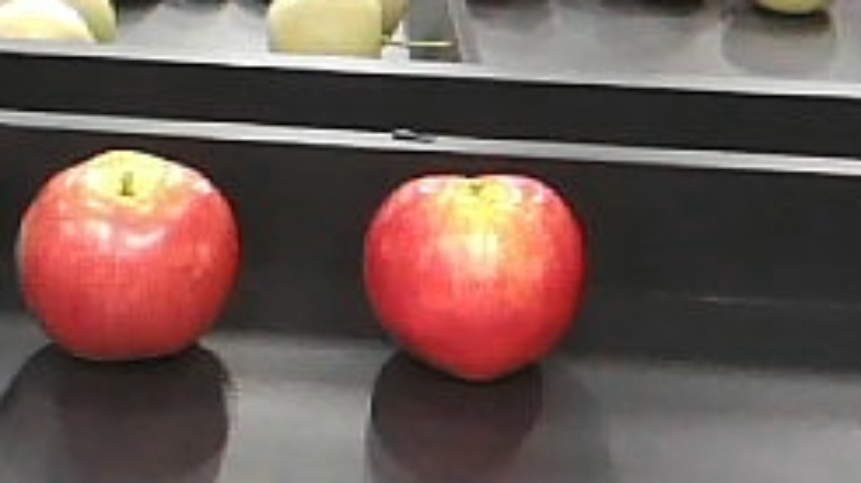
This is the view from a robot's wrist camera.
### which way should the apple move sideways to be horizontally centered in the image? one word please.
right

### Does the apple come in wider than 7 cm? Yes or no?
yes

